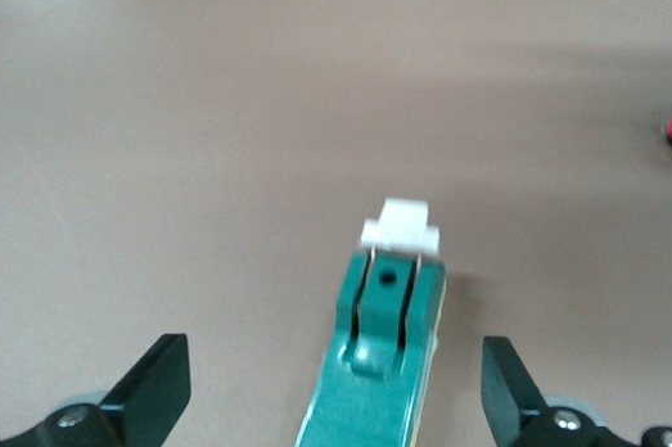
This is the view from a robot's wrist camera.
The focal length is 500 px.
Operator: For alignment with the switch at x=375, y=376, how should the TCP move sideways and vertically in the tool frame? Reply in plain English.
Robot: Move the gripper 0.6 in right and 1.1 in down.
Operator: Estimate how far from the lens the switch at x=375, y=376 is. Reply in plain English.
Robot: It's roughly 8.3 in from the lens.
